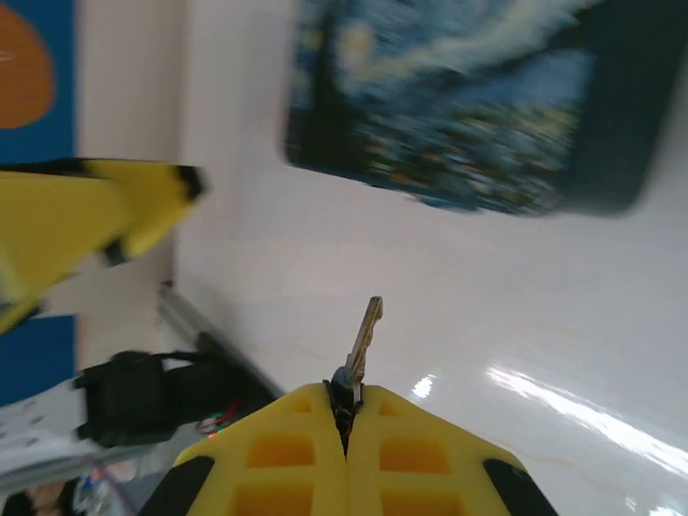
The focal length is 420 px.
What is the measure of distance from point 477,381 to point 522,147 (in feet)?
0.480

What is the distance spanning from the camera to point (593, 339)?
0.188 metres

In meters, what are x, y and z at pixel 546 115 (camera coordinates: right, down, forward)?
(0.062, -0.043, 0.128)

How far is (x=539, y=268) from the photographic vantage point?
0.679ft

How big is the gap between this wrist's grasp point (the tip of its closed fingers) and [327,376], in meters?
0.263

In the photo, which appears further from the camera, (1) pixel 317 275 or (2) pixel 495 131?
(1) pixel 317 275

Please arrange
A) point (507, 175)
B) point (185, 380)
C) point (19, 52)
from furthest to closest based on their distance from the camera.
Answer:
1. point (19, 52)
2. point (185, 380)
3. point (507, 175)

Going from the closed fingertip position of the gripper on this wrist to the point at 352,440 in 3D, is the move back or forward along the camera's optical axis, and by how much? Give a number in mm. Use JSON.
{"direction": "back", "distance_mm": 25}

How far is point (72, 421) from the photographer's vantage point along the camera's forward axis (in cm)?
37.7

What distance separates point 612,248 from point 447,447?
156 millimetres

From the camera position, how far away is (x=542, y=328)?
0.676ft

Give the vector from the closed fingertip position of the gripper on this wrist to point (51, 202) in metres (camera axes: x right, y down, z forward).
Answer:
(-0.084, -0.049, 0.025)

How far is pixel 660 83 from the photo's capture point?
14.9cm

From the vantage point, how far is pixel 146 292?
718mm

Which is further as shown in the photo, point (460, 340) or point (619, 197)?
point (460, 340)

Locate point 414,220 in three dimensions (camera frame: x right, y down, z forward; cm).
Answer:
(4.6, -2.4, 27.0)

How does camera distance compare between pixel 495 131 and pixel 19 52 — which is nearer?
pixel 495 131

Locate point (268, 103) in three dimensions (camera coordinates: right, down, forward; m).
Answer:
(-0.074, -0.154, 0.420)

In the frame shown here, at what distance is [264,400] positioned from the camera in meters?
0.425

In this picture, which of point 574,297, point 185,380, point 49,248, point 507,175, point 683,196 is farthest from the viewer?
point 185,380

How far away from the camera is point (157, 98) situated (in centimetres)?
65.9

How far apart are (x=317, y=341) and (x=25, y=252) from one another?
0.865ft

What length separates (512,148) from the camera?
13.7cm

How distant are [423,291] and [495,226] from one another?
0.210ft

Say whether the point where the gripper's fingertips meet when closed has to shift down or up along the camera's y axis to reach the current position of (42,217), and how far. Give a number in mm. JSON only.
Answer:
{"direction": "up", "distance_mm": 45}

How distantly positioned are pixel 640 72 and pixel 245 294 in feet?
1.322

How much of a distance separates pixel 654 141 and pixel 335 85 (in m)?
0.139
